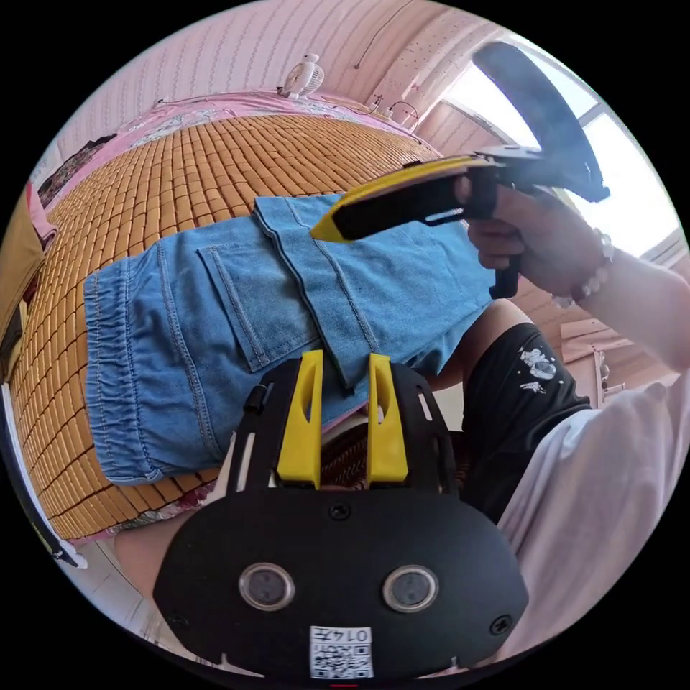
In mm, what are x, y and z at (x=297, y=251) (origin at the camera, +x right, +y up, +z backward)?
(-48, 95, -174)

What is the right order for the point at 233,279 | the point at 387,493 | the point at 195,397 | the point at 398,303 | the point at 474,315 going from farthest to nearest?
1. the point at 474,315
2. the point at 398,303
3. the point at 233,279
4. the point at 195,397
5. the point at 387,493

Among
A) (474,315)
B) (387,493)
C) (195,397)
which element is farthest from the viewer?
(474,315)

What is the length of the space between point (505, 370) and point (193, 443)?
34.7cm

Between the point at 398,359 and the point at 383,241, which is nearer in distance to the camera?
the point at 398,359

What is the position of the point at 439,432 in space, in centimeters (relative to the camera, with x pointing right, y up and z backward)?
(3.7, -3.3, -7.4)

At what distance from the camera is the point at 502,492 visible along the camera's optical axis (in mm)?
138

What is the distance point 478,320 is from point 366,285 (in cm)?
25.6

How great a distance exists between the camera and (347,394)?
0.160 m

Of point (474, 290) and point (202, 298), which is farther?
point (474, 290)

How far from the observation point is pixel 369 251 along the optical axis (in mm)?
214

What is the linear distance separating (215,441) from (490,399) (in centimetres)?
30.3

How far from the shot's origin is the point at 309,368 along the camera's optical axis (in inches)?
4.12

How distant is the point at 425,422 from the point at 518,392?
221 millimetres

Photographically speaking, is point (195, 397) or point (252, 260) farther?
point (252, 260)

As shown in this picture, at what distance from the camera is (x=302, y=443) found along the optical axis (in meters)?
0.069

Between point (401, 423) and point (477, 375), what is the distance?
0.265 m

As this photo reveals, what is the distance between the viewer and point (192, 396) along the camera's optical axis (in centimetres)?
11.0

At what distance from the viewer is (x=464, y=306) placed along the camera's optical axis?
0.261 metres

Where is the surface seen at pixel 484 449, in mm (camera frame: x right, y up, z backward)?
(163, -118, -194)

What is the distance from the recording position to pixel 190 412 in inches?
4.14

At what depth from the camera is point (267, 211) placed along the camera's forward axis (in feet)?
0.569
